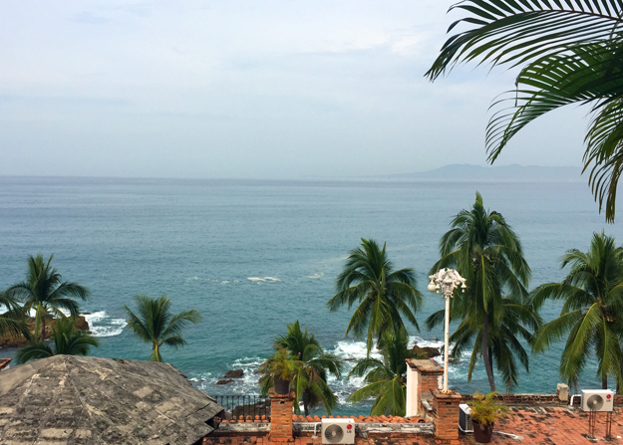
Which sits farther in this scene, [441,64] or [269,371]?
[269,371]

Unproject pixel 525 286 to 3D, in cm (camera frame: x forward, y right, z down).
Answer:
(2789, 1020, 306)

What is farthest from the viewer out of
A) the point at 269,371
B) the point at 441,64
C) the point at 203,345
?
the point at 203,345

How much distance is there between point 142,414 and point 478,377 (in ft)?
131

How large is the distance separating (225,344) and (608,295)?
34127 mm

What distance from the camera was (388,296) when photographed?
2910 centimetres

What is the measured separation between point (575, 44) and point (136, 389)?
9.96 meters

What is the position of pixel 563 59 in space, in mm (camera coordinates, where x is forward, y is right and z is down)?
(3857, 1643, -1067)

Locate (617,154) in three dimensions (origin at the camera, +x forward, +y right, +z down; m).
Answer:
(4.37, 2.25, -0.50)

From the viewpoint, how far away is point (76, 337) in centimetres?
2228

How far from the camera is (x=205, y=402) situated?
11.8m

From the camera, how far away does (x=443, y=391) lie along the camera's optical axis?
589 inches

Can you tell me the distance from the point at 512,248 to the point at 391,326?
685cm

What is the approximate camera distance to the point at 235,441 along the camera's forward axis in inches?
582

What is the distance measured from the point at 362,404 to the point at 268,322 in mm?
18569

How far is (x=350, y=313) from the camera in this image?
2533 inches

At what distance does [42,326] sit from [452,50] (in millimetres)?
31174

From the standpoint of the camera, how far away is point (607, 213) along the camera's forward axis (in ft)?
15.2

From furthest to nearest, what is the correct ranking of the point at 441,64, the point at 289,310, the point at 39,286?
the point at 289,310, the point at 39,286, the point at 441,64

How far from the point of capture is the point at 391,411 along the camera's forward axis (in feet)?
74.3

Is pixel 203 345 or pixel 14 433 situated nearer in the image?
pixel 14 433

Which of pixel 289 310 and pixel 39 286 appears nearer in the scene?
pixel 39 286

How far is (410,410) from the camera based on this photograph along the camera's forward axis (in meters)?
17.2
